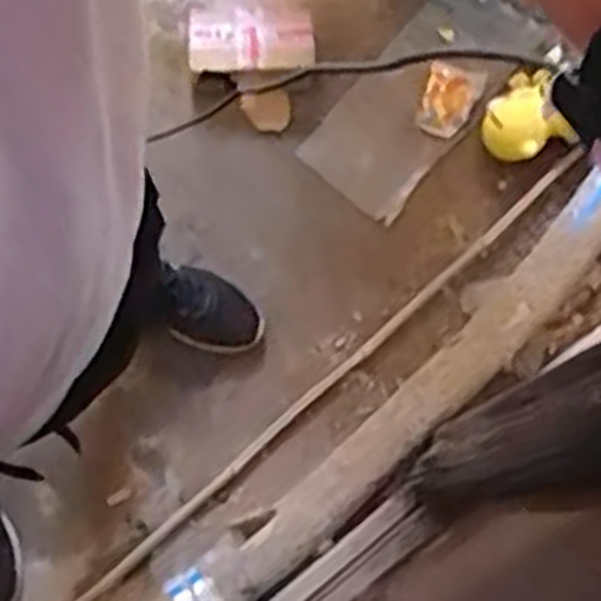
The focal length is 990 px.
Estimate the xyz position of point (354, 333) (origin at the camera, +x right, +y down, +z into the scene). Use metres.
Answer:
(0.089, 0.056, 1.670)

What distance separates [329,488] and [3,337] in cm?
114.1

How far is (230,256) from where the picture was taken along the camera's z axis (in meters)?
1.662

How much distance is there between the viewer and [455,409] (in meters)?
1.533

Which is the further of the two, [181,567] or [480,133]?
[480,133]

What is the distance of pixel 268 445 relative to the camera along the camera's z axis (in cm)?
155.4

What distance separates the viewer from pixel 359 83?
5.834 feet

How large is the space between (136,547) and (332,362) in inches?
17.22

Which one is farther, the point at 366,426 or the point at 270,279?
the point at 270,279

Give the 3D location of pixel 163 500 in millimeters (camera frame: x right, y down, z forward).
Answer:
(-215, 315, 1534)

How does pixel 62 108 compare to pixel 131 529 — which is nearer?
pixel 62 108

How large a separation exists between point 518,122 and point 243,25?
50.5cm

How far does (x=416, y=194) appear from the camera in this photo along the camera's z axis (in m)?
1.750

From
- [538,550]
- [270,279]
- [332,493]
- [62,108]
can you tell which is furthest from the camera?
[270,279]

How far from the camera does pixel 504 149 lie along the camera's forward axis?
1.768 m

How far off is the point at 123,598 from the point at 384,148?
0.876m

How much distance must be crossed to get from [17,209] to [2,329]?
6.7 centimetres

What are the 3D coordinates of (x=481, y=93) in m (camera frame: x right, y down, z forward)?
(0.314, -0.360, 1.786)

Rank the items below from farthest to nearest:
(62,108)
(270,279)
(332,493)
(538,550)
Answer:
1. (270,279)
2. (332,493)
3. (538,550)
4. (62,108)

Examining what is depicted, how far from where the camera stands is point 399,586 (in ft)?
4.618

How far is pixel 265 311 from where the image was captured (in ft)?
5.408

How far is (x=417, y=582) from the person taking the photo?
1396mm

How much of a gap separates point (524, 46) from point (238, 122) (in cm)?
55.9
